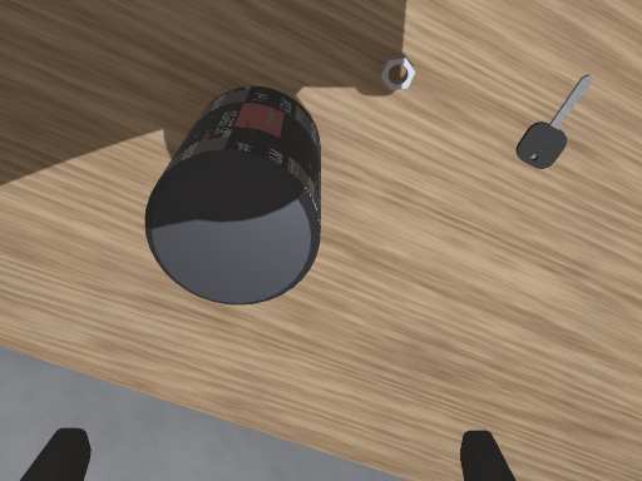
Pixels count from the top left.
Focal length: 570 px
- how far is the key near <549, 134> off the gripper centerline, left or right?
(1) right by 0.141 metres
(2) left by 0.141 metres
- (1)
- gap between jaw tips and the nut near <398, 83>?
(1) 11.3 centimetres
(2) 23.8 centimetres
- (2)
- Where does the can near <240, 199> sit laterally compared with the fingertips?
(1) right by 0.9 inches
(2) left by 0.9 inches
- (2)
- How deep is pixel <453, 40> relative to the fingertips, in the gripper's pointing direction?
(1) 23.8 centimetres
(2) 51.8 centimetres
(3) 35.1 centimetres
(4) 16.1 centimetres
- (1)
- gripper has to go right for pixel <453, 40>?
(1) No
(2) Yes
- (2)
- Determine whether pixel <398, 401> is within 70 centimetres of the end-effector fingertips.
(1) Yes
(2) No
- (1)
